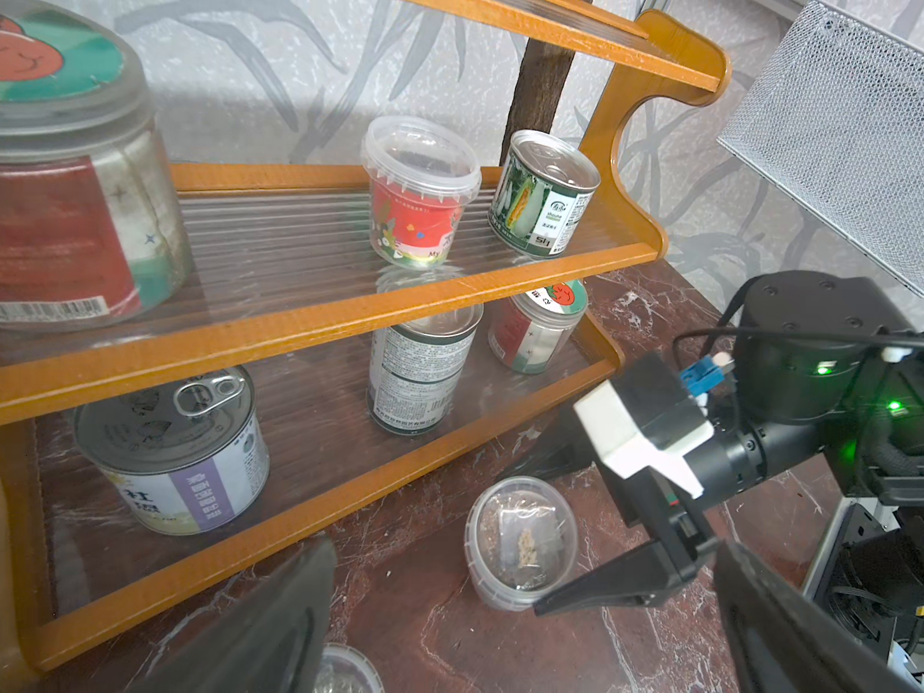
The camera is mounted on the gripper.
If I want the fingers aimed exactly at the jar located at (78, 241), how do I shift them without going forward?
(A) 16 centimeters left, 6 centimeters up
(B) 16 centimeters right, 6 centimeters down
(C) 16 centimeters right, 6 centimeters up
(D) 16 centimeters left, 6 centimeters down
A
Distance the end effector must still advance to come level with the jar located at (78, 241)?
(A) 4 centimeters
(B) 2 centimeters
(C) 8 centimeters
C
